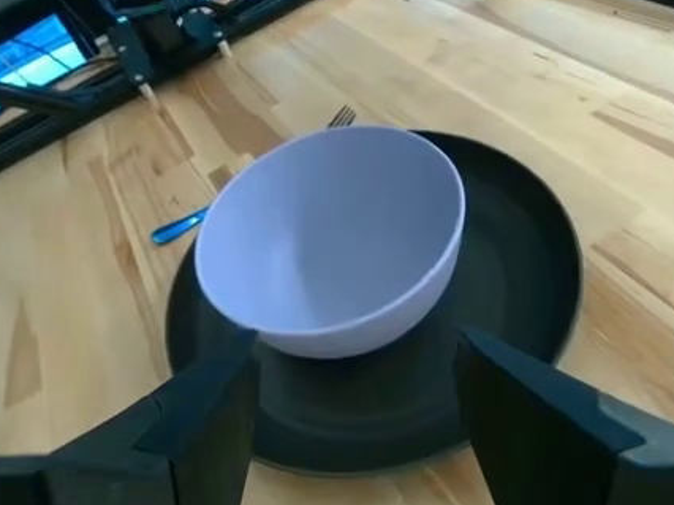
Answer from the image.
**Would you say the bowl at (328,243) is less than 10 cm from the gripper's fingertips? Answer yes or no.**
No

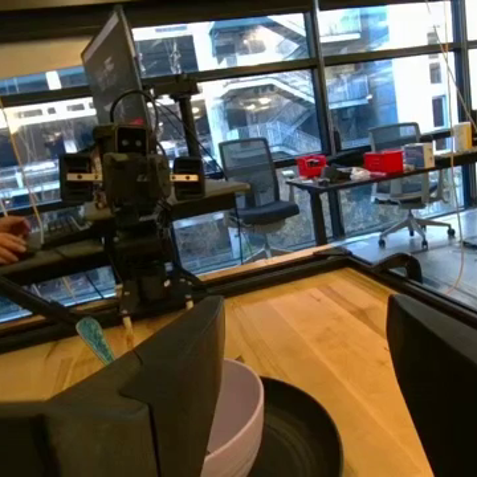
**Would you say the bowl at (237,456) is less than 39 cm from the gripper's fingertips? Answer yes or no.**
Yes

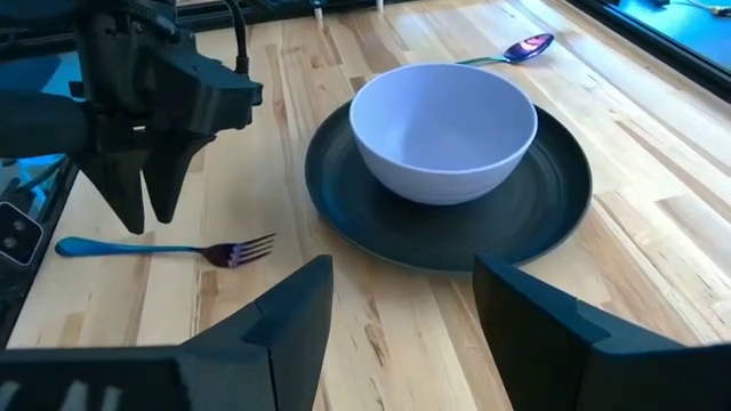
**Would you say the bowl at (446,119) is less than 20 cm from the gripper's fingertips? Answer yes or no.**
No

